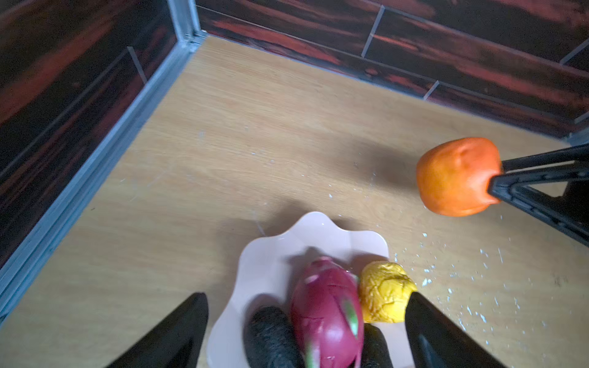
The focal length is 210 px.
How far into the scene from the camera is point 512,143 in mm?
567

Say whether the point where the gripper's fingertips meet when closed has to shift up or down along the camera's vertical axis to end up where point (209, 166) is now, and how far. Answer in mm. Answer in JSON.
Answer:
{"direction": "up", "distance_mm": 79}

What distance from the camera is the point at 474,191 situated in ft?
0.58

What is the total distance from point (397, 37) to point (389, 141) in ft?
0.78

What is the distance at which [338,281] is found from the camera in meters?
0.23

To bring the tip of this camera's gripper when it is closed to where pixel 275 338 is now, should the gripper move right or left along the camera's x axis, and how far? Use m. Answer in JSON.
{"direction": "left", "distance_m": 0.022}

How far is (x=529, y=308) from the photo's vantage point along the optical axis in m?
0.35

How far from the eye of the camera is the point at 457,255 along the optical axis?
1.233 feet

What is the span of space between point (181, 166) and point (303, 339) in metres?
0.30

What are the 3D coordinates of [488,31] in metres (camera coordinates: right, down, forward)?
(0.420, -0.315, 0.451)

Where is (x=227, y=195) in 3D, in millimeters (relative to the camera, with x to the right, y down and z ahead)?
(-117, 19, 343)

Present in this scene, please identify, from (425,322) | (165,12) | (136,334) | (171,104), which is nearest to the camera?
(425,322)

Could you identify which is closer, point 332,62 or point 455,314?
point 455,314

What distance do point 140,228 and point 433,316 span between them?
354 millimetres

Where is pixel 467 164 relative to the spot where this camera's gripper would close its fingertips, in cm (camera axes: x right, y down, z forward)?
(14.4, -6.5, 7.9)

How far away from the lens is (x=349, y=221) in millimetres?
364

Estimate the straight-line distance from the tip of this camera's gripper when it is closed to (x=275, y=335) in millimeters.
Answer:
154

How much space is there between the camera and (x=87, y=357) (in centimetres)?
22.8

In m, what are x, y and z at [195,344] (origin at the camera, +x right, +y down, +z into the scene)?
(-0.044, 0.066, 0.090)

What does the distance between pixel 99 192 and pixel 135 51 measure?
278mm

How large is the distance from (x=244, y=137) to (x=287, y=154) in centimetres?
9.0

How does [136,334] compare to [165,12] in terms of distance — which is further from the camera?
[165,12]

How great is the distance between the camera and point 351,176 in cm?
40.9

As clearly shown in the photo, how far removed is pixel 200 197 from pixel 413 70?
0.59m

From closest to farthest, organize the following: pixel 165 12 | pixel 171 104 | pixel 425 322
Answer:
pixel 425 322 → pixel 171 104 → pixel 165 12

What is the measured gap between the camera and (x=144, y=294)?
26.3cm

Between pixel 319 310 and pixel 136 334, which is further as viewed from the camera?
pixel 136 334
